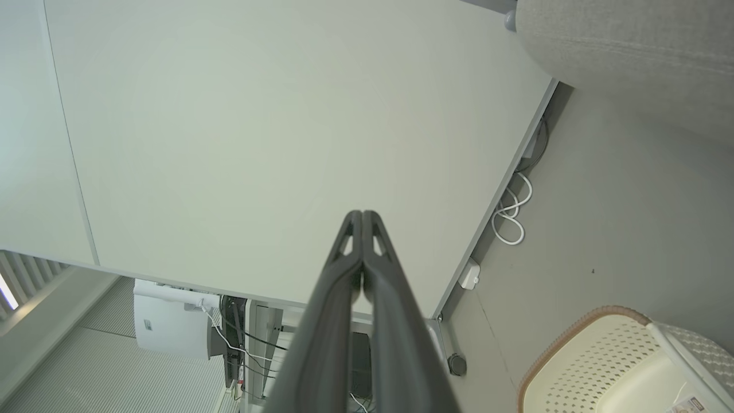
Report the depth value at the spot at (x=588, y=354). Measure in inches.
16.2 in
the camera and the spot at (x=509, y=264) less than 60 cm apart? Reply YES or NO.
NO
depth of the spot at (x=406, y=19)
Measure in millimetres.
582 mm
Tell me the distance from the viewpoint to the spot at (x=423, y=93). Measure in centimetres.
65.4 cm
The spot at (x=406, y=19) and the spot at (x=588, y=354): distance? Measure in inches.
27.2 in
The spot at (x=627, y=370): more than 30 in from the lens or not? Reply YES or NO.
NO
